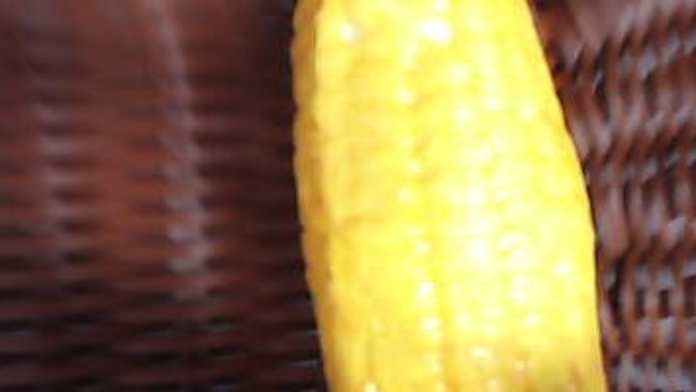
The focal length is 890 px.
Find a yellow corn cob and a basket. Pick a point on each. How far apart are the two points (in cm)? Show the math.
Yellow corn cob: at (447, 291), depth ≈ 10.7 cm
Basket: at (75, 214), depth ≈ 17.0 cm
Offset in the image plane ≈ 7.4 cm
Depth offset = 17.0 - 10.7 = 6.3 cm
Total distance = sqrt(offset in the image plane^2 + depth offset^2) = sqrt(7.4^2 + 6.3^2) = 9.7 cm
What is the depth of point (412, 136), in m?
0.108
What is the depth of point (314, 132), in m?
0.111
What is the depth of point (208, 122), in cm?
17.8
